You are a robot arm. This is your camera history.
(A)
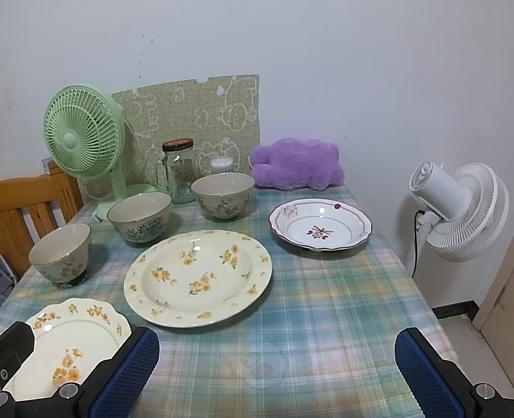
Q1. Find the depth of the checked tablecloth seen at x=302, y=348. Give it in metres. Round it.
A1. around 0.28 meters

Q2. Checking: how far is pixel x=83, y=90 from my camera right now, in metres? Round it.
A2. around 0.45 meters

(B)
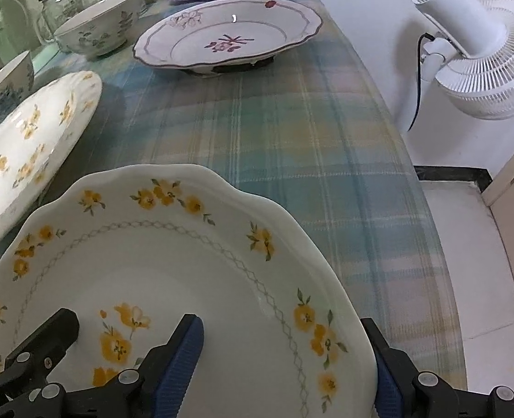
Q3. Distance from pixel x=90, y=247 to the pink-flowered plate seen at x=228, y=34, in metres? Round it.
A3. around 0.25 meters

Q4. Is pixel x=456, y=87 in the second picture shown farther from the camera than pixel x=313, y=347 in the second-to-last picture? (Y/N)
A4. Y

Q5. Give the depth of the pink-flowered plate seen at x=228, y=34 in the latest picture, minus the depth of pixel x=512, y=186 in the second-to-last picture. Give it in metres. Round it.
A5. -0.50 meters

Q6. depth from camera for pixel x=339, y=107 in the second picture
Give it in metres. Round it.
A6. around 0.19 meters

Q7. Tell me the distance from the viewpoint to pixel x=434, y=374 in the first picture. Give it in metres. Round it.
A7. around 0.06 meters

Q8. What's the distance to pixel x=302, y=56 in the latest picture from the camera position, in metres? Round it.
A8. around 0.23 meters

